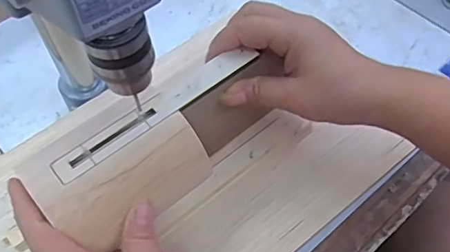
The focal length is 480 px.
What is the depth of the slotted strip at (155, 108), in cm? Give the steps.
Edge pixels: (56, 176), (246, 50)
Real size ≈ 14.3 cm
Size in pixels = √((246 - 56)² + (176 - 50)²) = 228 px
Depth = focal length · real size / size in pixels = 480 · 14.3 / 228 = 30.1 cm
